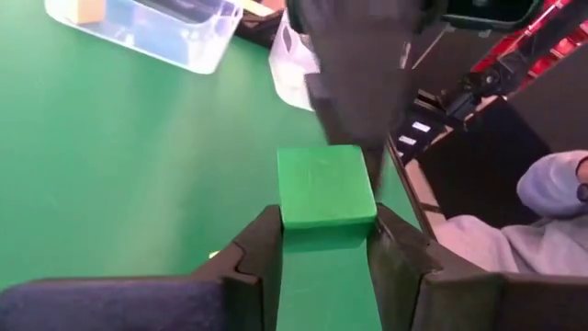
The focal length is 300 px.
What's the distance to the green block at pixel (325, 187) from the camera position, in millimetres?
95 millimetres.
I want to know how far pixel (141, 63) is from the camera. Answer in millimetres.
323 millimetres.
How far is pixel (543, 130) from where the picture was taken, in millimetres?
1633 millimetres.
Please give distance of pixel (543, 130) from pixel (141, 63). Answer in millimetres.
2025 millimetres.
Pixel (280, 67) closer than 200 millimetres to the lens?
No.
